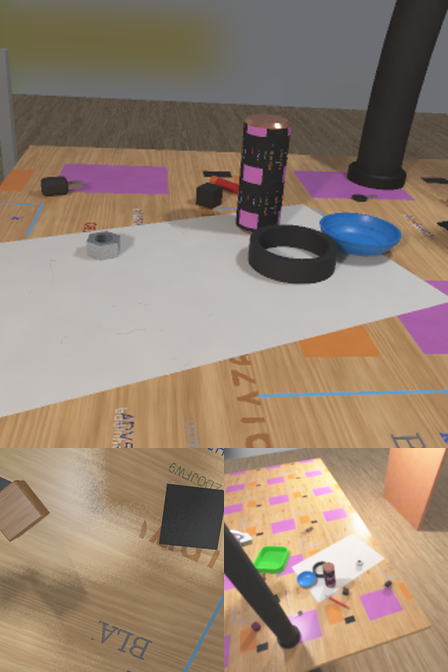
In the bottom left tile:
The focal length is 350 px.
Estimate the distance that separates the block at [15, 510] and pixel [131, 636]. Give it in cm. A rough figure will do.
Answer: 15 cm
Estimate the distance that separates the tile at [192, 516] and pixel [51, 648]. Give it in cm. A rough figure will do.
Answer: 17 cm
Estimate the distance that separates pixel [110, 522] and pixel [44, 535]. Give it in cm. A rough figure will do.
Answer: 6 cm
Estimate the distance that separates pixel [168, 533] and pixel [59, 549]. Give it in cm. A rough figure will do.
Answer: 9 cm
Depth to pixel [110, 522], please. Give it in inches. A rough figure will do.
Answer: 12 in
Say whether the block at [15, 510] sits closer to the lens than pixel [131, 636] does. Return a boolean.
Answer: True
